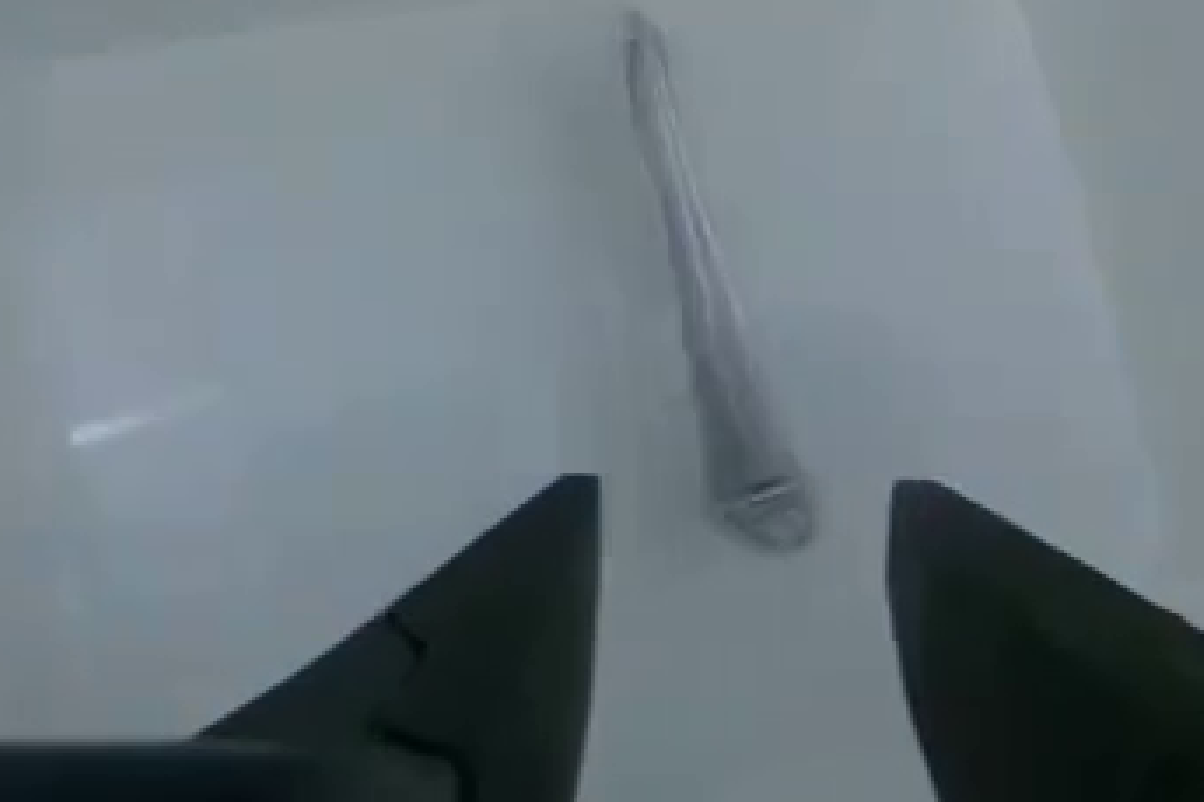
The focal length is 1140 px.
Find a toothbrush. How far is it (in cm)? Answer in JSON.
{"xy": [757, 488], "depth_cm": 16.8}
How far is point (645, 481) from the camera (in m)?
0.17
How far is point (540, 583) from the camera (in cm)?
7.9
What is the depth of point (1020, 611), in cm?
7.6
